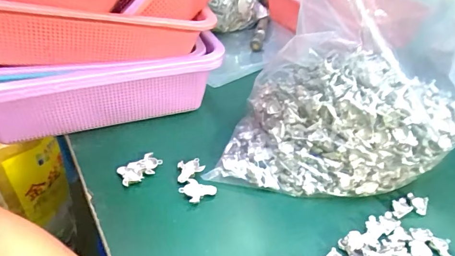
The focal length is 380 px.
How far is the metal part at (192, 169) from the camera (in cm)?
40.9
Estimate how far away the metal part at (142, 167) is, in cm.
40.6
